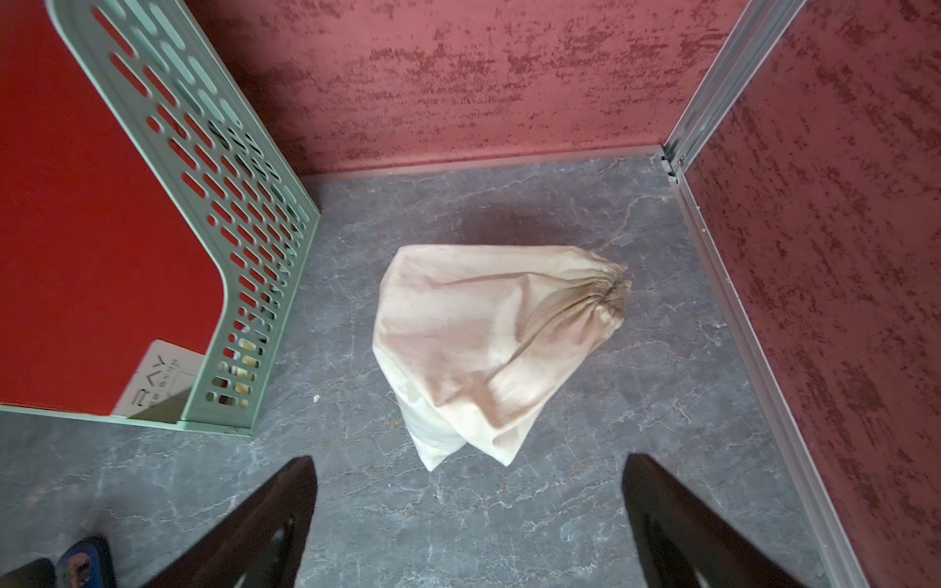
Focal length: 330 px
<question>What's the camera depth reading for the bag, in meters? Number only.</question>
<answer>0.256</answer>
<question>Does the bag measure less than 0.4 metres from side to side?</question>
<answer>yes</answer>
